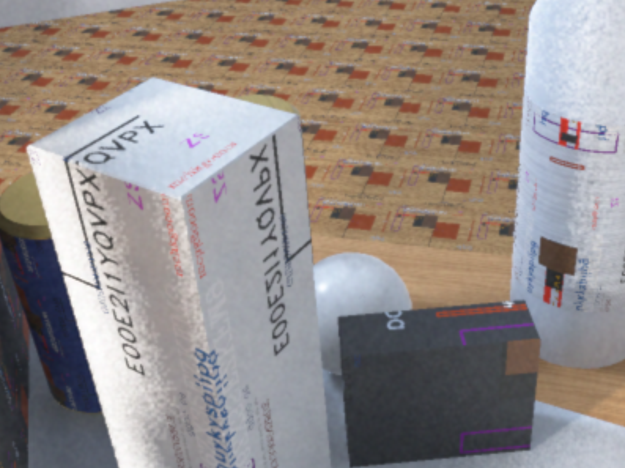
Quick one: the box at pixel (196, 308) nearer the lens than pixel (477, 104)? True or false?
True
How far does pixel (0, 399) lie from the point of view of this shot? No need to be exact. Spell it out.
Forty-two centimetres
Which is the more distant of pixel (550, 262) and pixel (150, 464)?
Pixel (550, 262)
